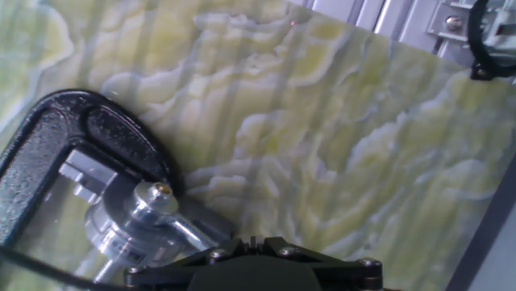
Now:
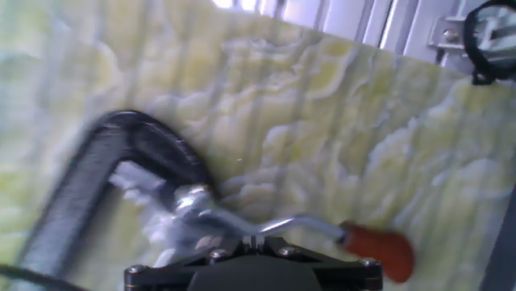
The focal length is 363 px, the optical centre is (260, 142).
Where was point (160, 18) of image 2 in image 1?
out of view
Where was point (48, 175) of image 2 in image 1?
out of view
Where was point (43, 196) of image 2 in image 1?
out of view
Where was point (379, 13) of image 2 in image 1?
out of view
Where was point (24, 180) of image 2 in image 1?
out of view
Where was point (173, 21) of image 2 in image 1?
out of view
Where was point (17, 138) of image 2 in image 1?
out of view
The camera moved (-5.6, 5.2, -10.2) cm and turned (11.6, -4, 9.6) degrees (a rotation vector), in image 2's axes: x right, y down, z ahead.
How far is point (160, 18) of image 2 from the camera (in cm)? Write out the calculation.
Same point in image 1: out of view, so can't triangulate
Estimated depth ≈ 39.9 cm
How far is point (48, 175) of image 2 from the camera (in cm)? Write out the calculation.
Same point in image 1: out of view, so can't triangulate
Estimated depth ≈ 40.8 cm
